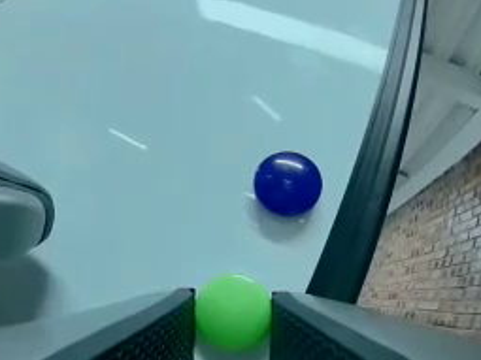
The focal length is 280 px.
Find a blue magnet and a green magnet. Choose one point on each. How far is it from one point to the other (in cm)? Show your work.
Blue magnet: pixel (289, 183), depth ≈ 11.7 cm
Green magnet: pixel (236, 311), depth ≈ 11.0 cm
Difference in the image plane ≈ 5.8 cm
Depth difference = 11.7 - 11.0 = 0.7 cm
Total distance = sqrt(difference in the image plane^2 + depth difference^2) = sqrt(5.8^2 + 0.7^2) = 5.8 cm
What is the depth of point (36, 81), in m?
0.176
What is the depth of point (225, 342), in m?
0.107
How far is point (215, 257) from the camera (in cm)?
11.6
